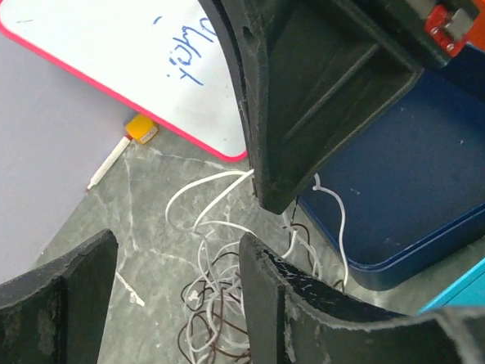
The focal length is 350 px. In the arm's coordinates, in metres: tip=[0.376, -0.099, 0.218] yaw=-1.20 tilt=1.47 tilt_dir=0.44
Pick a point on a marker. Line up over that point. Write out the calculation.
Marker: pixel (110, 164)
Spot straight below the gripper: (310, 332)
Gap right in the picture ≈ -0.264 m
Gap up in the picture ≈ 0.273 m
Picture right, in the arm's axes = (cos(yaw), sin(yaw)) = (cos(-1.20), sin(-1.20)) = (0.362, -0.932)
Picture up, in the arm's axes = (-sin(yaw), cos(yaw)) = (0.932, 0.362)
Move = gap right × picture right + gap up × picture up = -0.264 × (0.362, -0.932) + 0.273 × (0.932, 0.362) = (0.159, 0.345) m
New position = tip + move = (0.376, -0.099) + (0.159, 0.345) = (0.535, 0.246) m
Length of the move = √(0.159² + 0.345²) = 0.380 m
Already lined up (within 0.02 m)? 0.380 ≥ 0.02, so no
